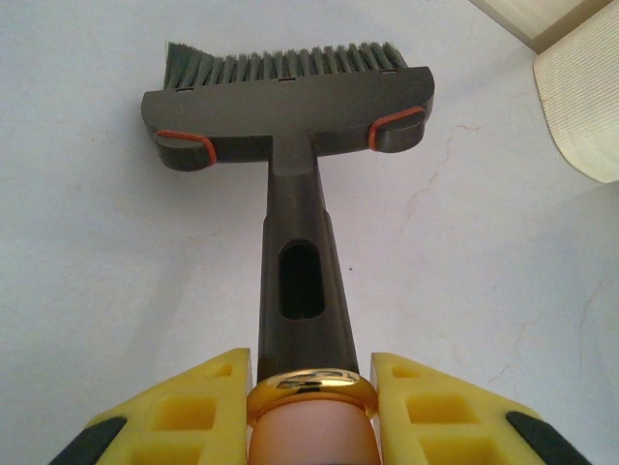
<question>distance from camera to the brush @ 290,106?
a: 76 centimeters b: 47 centimeters c: 18 centimeters d: 29 centimeters</question>
<answer>c</answer>
<question>Distance of point 35,279 from the lens?
a: 16 centimeters b: 49 centimeters c: 85 centimeters d: 28 centimeters</question>
<answer>a</answer>
<question>What depth does the camera see point 502,186 at?
a: 41 centimeters b: 25 centimeters c: 69 centimeters d: 114 centimeters</question>
<answer>a</answer>
<question>Estimate the camera's range to point 498,143.
a: 24 centimeters b: 44 centimeters c: 80 centimeters</question>
<answer>b</answer>
